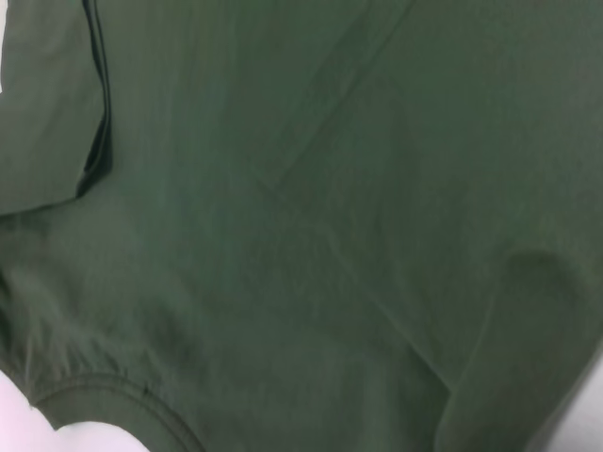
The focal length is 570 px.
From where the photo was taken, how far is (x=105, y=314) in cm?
33.1

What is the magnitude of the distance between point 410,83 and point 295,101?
0.199 ft

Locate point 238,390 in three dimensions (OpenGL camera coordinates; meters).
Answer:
(-0.032, -0.076, -0.265)

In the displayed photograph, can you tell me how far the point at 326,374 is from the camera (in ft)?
0.773

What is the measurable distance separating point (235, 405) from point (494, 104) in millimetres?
173

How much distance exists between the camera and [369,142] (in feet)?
0.760

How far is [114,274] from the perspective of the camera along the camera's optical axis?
335mm

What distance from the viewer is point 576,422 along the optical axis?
17.7 centimetres

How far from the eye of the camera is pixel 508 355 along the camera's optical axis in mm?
190

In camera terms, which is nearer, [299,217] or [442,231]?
[442,231]

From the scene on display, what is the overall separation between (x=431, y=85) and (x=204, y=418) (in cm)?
18.6

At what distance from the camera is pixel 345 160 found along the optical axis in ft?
0.784

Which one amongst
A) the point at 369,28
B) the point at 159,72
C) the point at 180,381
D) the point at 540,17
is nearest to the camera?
the point at 540,17

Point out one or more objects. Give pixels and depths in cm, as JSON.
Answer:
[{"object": "stitched hem", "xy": [103, 388], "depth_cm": 33.2}]

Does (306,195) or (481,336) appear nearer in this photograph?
(481,336)

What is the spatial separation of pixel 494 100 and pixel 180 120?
0.179 m

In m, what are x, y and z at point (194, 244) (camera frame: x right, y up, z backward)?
(-0.058, -0.009, -0.296)

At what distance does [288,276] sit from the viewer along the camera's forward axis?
0.832 feet
